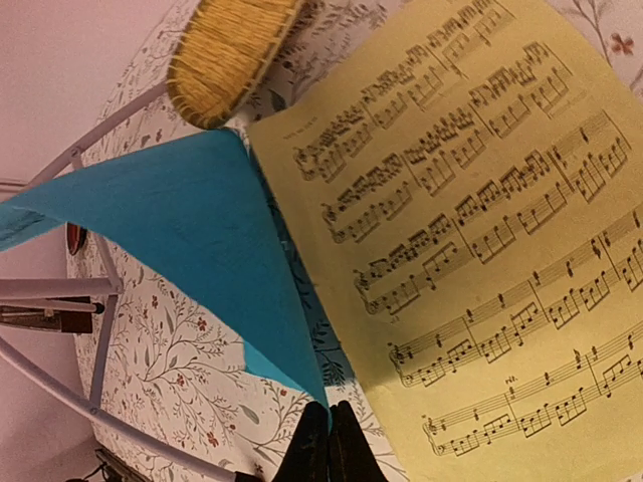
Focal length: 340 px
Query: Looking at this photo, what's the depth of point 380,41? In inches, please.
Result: About 7.6 in
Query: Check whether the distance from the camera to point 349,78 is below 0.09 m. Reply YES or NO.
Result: NO
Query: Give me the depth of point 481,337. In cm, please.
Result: About 15.5 cm
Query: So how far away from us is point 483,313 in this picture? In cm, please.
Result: About 15.5 cm
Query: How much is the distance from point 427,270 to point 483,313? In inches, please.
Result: About 1.5 in
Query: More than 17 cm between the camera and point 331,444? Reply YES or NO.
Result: NO
